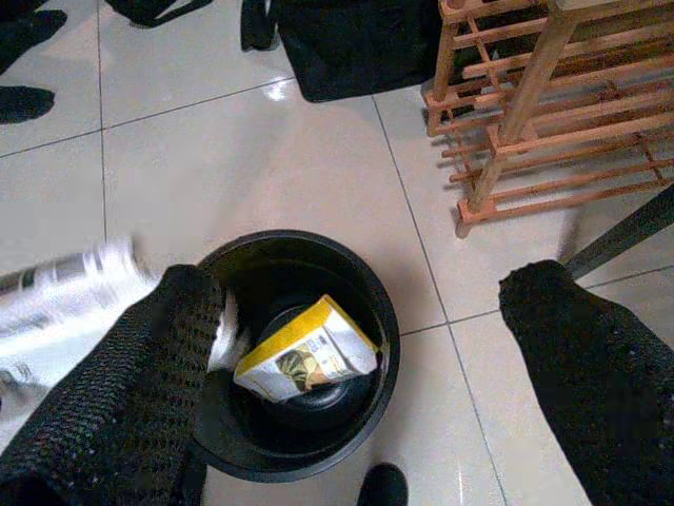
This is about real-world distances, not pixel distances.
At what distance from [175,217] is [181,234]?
1.37 inches

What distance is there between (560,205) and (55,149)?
0.889 m

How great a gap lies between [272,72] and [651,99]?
60.3cm

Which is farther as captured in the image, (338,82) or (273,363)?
(338,82)

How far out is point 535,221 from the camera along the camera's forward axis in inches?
25.84

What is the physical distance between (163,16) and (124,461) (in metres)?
1.015

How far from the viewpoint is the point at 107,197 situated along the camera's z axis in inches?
29.84

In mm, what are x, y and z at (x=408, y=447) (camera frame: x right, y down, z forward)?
(97, 270, 578)

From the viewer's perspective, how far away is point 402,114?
74.5cm

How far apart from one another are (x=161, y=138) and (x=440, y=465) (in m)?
0.703

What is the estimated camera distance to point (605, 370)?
0.069 meters

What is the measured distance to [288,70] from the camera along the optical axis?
801mm

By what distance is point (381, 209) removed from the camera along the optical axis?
2.277ft

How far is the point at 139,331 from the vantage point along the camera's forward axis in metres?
0.068

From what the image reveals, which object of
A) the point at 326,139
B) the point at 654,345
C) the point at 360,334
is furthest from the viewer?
the point at 326,139

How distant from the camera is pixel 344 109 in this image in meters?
0.761

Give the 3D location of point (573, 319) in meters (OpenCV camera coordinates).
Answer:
(0.042, 0.013, 0.076)

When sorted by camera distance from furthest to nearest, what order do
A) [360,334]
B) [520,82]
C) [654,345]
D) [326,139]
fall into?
[326,139] > [360,334] > [520,82] > [654,345]

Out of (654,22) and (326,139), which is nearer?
(654,22)

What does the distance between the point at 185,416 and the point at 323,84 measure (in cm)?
75.7

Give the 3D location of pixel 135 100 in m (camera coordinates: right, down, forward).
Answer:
(-0.384, -0.281, 0.819)

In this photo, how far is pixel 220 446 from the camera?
401 millimetres

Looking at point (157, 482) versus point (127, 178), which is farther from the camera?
point (127, 178)
